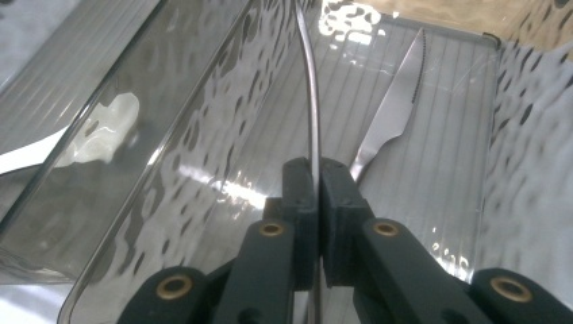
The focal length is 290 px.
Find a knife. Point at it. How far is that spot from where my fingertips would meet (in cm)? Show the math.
Where the fingertips would meet: pixel (309, 179), depth ≈ 11.2 cm
Knife: pixel (388, 123), depth ≈ 19.5 cm
Forward = object depth - fingertip depth = 19.5 - 11.2 = 8.3 cm
Right of the fingertips ≈ 5.9 cm
Down from the fingertips ≈ -3.2 cm
Total distance = √(forward² + right² + down²) = √(8.3² + 5.9² + (-3.2)²) = 10.7 cm
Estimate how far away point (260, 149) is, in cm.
19.3
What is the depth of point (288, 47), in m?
0.22
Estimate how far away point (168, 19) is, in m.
0.15
